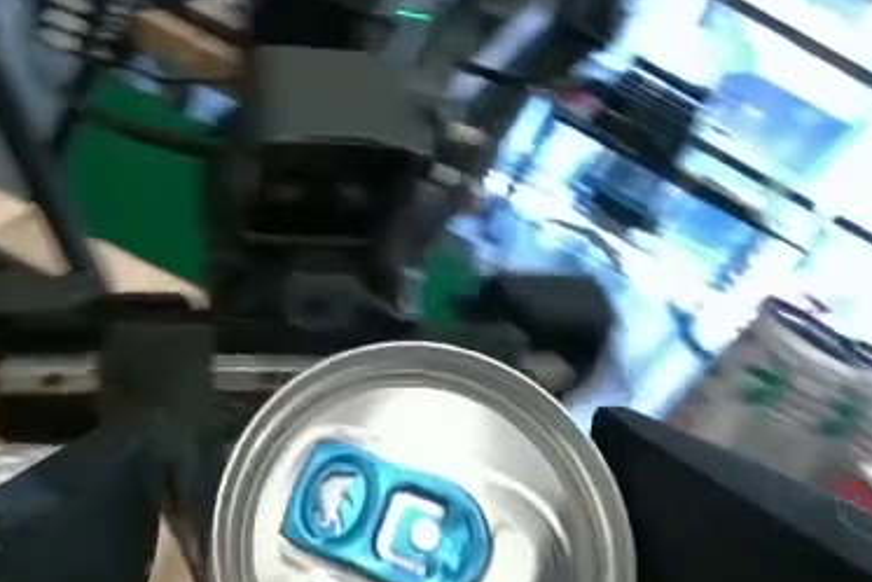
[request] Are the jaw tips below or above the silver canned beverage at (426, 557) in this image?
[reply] Above.
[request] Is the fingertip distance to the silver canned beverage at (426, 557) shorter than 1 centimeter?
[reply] No.
